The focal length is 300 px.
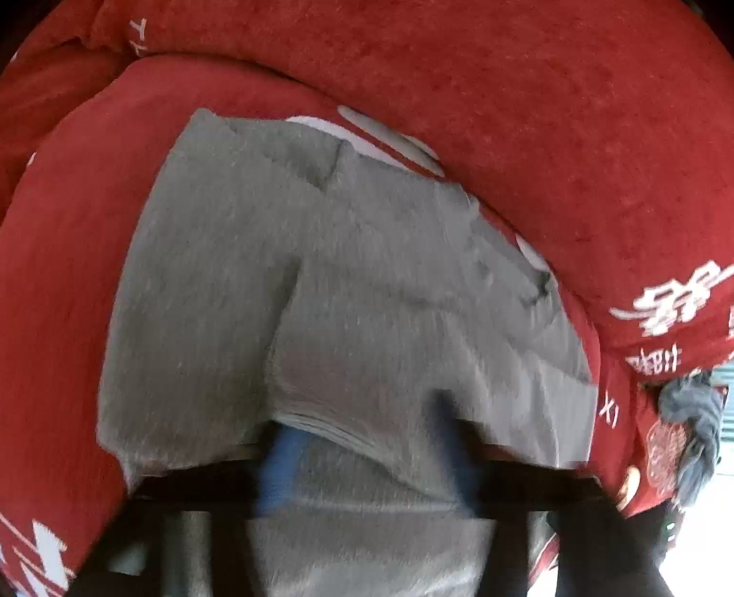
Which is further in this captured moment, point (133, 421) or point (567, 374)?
point (567, 374)

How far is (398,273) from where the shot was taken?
166 millimetres

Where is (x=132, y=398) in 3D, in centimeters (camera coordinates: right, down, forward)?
(-9.0, 3.6, 8.3)

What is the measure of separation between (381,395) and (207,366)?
8.1 cm

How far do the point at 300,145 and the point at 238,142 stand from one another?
1.44 inches

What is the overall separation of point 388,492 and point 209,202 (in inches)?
6.59

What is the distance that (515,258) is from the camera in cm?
24.7

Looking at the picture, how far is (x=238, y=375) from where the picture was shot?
111 mm

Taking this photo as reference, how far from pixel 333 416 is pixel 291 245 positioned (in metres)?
0.080

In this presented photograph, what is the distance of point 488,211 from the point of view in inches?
9.87

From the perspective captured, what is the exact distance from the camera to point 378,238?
16.3 cm

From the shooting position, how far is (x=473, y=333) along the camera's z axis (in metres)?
0.190

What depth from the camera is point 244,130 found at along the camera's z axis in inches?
5.24

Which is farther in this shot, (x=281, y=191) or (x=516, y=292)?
(x=516, y=292)

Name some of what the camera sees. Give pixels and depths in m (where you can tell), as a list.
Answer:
- dark grey garment (695, 424)
- grey sweater (348, 298): 0.144 m
- red sofa (536, 115): 0.123 m

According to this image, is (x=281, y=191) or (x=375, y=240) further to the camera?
(x=375, y=240)

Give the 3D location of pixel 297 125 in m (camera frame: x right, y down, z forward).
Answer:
(-0.041, -0.104, 0.153)

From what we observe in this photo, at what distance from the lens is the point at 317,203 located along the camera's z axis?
14.6 centimetres
